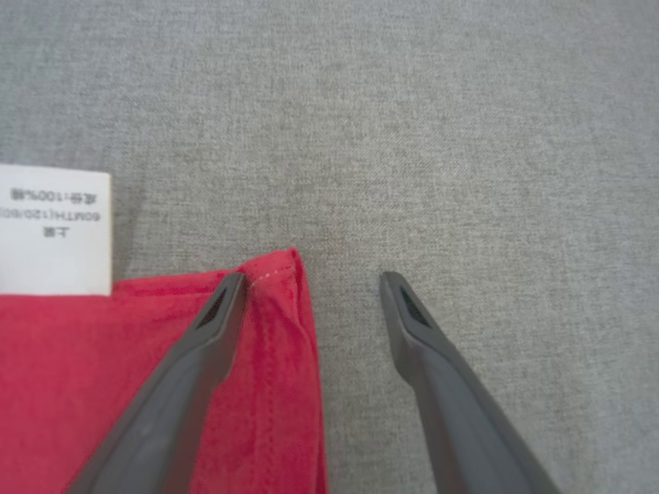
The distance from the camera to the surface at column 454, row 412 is 63mm.
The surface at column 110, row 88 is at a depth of 116mm.
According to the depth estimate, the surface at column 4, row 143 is 106mm from the camera.
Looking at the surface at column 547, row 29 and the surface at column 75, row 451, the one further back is the surface at column 547, row 29.
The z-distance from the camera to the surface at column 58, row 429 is 87mm.
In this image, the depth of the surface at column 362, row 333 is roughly 100mm.
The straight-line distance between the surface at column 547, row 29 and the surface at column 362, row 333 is 154mm.
